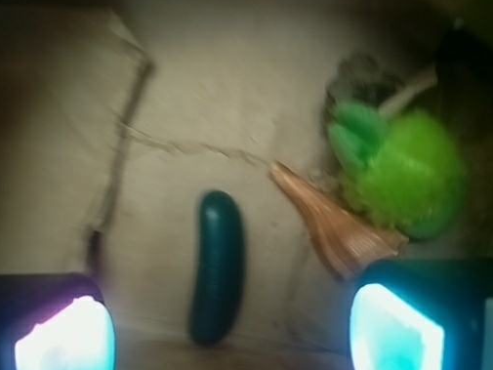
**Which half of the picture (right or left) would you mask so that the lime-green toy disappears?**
right

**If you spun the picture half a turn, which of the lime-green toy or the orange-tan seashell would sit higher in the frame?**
the orange-tan seashell

